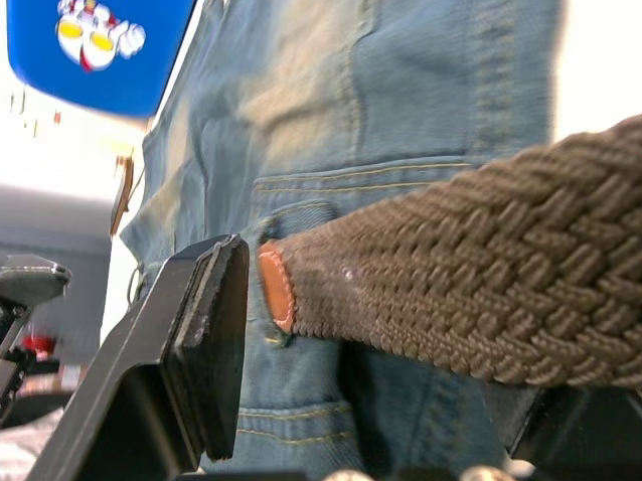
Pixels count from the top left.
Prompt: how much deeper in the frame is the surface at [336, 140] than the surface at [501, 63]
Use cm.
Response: 6.6 cm

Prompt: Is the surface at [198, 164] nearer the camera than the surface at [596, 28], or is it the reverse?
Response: the surface at [596, 28]

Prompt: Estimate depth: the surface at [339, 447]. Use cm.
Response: 12.6 cm

